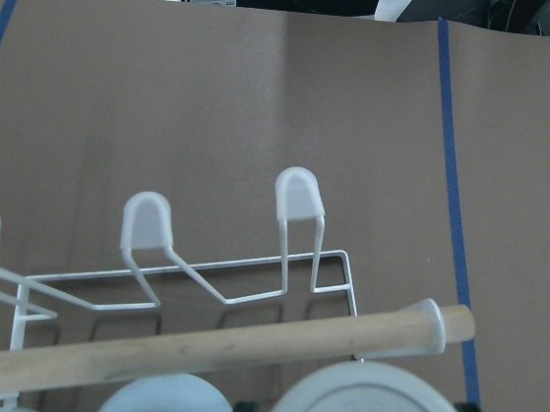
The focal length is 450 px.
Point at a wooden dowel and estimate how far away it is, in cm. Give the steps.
Position in the image: (119, 360)
Opposite edges: (212, 331), (216, 370)
Span in the image = √((216 - 212)² + (370 - 331)²) = 39 px
Actual span ≈ 1.3 cm
Depth = focal length · actual span / span in the image = 450 · 1.3 / 39 = 15.0 cm
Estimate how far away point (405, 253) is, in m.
0.36
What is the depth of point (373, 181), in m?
0.38
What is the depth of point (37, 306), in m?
0.31
